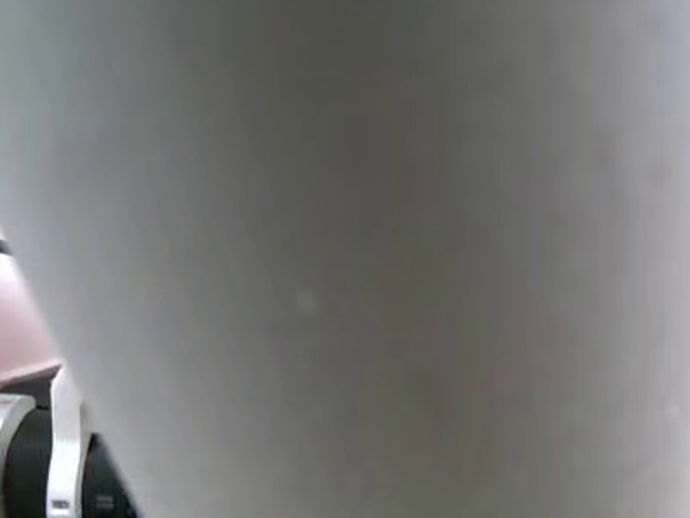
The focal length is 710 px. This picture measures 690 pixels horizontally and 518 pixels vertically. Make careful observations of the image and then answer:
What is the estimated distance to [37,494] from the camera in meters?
0.293

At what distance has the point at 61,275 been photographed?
0.053m

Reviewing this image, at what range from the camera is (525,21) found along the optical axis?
0.143 feet

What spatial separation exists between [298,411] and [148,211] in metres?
0.017

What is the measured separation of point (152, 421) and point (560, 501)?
0.033 m

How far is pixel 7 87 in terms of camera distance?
0.047 m

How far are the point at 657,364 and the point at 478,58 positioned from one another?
27 mm

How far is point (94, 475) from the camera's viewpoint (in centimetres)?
28.9

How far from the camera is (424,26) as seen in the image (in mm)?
43

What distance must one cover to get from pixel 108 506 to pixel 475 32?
290 millimetres

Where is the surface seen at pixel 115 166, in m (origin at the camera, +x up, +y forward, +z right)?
(0.006, 0.046, -0.014)

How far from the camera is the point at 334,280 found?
0.048 m

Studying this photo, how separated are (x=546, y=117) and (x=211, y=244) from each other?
0.92 inches

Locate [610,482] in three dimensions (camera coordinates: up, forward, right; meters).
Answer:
(-0.018, 0.054, 0.021)

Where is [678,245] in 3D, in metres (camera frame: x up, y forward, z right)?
(0.001, 0.050, 0.024)

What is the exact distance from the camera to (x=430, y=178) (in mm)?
46

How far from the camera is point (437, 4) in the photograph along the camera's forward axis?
4.3cm
